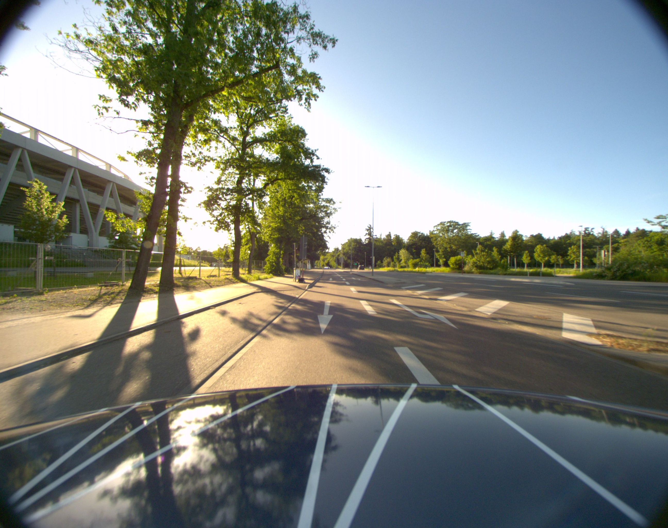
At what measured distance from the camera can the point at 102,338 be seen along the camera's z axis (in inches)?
192

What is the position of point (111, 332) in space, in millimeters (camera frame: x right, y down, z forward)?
(-5023, 1480, 5260)

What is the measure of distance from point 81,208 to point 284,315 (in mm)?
78214

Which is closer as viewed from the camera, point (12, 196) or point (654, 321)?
point (654, 321)

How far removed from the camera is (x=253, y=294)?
41.4 feet

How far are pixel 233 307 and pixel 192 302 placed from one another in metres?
1.77

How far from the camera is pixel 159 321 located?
20.9 feet

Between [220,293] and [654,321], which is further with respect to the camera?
[220,293]

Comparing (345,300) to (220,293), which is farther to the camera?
(220,293)

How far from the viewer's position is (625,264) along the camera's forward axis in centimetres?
1945

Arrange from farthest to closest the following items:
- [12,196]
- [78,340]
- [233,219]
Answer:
[12,196]
[233,219]
[78,340]

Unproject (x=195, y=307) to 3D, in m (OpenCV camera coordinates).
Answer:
(-4.95, 1.46, 8.32)

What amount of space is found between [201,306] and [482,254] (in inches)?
1643

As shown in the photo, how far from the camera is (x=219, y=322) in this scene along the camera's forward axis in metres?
6.78

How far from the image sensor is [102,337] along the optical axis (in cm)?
493

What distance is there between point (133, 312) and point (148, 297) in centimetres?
311

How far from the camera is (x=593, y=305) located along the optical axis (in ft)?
28.5

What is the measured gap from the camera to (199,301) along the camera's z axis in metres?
9.73

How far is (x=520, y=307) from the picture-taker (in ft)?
28.1

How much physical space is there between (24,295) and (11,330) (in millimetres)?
6025

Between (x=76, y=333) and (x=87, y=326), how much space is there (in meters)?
0.65

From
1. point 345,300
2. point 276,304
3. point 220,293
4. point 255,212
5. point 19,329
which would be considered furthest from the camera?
point 255,212

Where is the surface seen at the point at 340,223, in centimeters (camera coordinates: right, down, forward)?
(77, -682, 3758)
